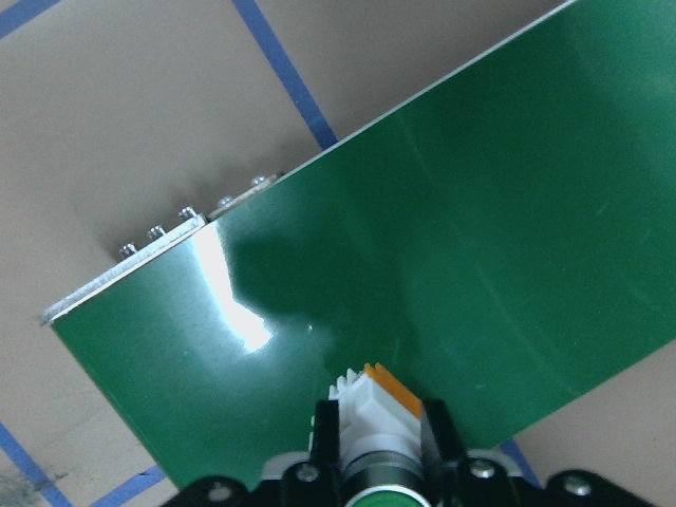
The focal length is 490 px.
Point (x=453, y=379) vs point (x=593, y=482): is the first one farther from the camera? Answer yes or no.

yes

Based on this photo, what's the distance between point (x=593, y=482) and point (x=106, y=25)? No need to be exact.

274 mm

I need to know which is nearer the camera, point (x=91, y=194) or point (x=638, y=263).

point (x=638, y=263)

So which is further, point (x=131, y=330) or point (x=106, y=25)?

point (x=106, y=25)

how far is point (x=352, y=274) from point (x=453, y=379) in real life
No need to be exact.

64 mm

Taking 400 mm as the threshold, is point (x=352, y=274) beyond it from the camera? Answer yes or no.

no

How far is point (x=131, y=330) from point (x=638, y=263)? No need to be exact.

214 mm

